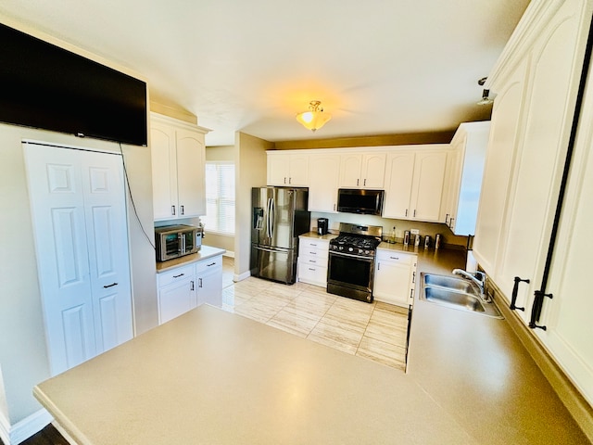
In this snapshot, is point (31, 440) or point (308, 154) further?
point (308, 154)

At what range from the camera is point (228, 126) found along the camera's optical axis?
12.2ft

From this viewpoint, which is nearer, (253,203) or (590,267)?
(590,267)

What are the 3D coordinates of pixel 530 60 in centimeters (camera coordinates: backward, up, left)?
(-97, 66, -96)

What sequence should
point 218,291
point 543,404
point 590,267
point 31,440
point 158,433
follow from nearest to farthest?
1. point 590,267
2. point 158,433
3. point 543,404
4. point 31,440
5. point 218,291

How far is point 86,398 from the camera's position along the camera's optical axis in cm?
86

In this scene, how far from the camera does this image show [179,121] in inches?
104

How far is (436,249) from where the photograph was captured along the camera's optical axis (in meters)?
3.62

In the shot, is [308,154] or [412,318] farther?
[308,154]

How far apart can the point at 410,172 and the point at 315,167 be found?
159 centimetres

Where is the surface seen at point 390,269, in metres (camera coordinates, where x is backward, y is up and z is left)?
(-3.61, -0.72, -1.44)

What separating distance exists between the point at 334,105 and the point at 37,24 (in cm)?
234

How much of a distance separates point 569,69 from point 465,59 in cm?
123

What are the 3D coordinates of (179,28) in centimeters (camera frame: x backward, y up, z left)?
(-144, 118, 72)

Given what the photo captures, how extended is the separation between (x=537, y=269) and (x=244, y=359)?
1.18 m

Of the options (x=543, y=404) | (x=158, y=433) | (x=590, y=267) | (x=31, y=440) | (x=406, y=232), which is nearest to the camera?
(x=590, y=267)

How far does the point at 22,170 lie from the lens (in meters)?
1.45

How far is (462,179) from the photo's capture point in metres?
2.54

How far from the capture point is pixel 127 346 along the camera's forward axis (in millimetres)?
1148

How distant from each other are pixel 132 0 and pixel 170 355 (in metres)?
1.79

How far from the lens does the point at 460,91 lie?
2154 millimetres

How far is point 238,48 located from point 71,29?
1.04 meters

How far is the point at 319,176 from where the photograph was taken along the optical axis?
14.1 feet
